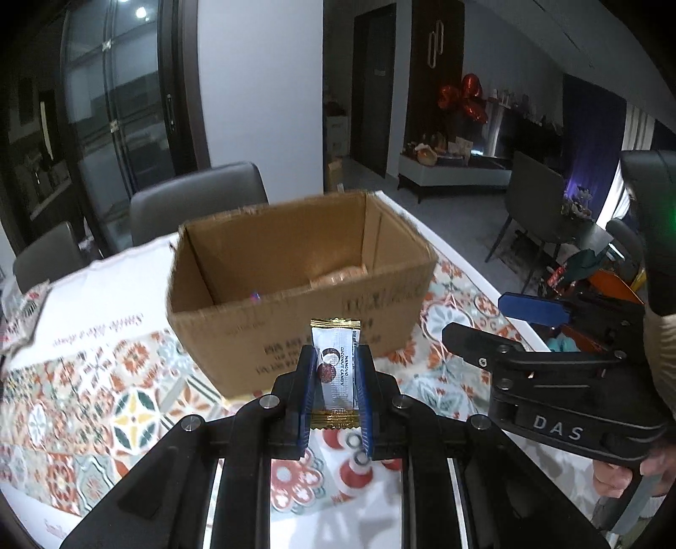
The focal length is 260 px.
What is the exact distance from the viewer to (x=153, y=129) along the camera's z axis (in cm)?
88.8

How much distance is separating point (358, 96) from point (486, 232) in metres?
2.321

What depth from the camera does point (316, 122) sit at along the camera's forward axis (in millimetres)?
1142

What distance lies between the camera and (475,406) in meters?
0.258

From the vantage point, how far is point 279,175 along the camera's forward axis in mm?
1276

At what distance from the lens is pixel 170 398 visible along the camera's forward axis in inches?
10.08

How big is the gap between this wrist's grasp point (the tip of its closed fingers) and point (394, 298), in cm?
11.3

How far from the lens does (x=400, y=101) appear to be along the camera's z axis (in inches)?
77.73

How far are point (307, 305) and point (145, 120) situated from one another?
1.409 m

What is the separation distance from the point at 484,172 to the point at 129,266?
9.715 ft

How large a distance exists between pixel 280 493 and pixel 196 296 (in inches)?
8.90

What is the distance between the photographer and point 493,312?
1.193ft

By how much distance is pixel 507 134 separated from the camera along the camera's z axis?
2.327m

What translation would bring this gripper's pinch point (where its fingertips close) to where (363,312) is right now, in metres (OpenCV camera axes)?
(0.026, -0.012, 0.095)

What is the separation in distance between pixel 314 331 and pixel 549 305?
15.4 centimetres

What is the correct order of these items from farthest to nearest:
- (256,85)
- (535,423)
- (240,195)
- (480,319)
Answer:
(256,85), (240,195), (480,319), (535,423)

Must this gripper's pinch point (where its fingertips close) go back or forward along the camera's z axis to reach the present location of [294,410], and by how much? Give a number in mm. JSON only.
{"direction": "back", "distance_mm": 54}

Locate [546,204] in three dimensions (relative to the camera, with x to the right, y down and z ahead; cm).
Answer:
(108.4, -42.4, 95.2)

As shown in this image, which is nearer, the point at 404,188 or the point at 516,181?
the point at 516,181

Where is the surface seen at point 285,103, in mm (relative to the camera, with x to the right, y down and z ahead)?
(-238, -892, 1018)

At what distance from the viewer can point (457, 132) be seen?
2.135 m

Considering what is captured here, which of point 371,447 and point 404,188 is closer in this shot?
point 371,447

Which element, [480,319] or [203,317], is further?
[480,319]

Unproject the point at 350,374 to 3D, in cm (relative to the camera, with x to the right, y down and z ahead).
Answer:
(0.7, 4.1, 11.7)

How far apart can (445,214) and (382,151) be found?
3.584ft

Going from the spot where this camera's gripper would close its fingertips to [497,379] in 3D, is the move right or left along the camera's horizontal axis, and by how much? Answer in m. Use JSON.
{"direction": "right", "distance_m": 0.069}

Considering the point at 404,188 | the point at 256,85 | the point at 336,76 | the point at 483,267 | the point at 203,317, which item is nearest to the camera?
the point at 203,317
